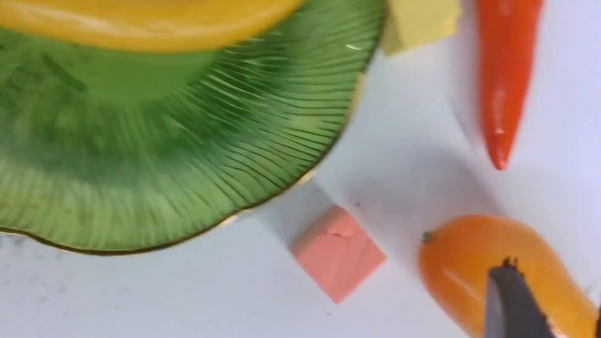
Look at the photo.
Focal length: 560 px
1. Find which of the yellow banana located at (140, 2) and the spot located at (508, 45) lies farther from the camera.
The spot located at (508, 45)
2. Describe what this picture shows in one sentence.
A green ribbed plate with a gold rim holds a curved yellow item on a white surface, with a salmon-pink cube, a yellow block, a pointed red item and a rounded orange item nearby, and part of a gripper at the lower right.
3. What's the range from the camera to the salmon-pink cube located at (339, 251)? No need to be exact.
Approx. 284 mm
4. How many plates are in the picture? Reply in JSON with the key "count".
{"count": 1}
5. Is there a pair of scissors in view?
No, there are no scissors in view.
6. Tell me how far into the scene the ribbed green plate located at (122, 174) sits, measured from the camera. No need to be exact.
Approx. 289 mm
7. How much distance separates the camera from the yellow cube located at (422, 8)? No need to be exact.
Approx. 282 mm
